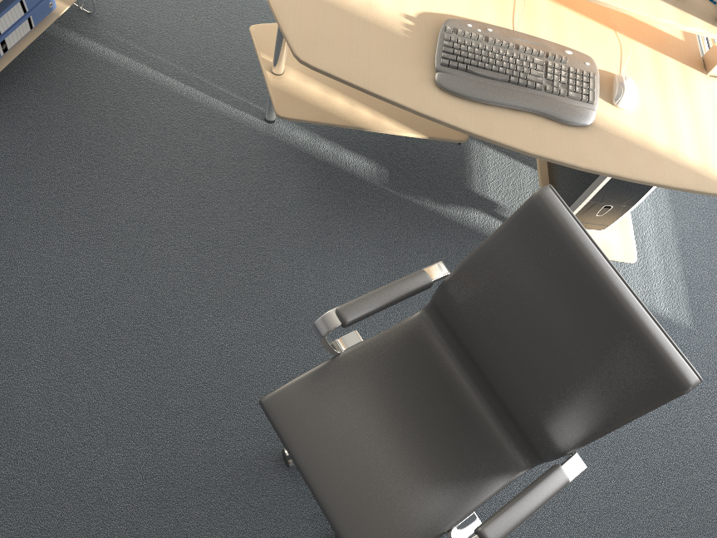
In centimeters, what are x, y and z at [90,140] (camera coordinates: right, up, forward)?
(-93, 45, 253)

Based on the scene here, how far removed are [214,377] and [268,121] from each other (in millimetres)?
977

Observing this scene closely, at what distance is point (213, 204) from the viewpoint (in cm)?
252

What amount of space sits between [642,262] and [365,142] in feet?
3.71

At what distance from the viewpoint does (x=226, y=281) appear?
2.42m

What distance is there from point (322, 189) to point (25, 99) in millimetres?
1082

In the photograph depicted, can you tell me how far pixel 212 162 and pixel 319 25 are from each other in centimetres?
78

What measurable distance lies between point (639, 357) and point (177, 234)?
1553 mm

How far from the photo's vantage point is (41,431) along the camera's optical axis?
2118 millimetres

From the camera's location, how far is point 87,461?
83.0 inches

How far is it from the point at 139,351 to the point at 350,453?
34.3 inches

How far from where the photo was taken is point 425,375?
1887 millimetres

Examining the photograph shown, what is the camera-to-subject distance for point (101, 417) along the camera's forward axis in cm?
217

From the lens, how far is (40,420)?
6.98 feet

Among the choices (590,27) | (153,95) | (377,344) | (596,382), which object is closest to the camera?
(596,382)

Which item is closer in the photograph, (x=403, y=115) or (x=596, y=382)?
(x=596, y=382)

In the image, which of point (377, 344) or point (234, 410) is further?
point (234, 410)

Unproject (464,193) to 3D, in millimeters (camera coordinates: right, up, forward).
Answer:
(396, 282, 2750)

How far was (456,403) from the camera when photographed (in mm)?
1879

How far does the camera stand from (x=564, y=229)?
149 cm

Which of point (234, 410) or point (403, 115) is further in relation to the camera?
point (403, 115)

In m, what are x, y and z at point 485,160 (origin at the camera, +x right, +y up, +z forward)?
(0.49, 0.41, 2.83)

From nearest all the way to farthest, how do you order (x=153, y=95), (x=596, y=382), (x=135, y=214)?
(x=596, y=382)
(x=135, y=214)
(x=153, y=95)
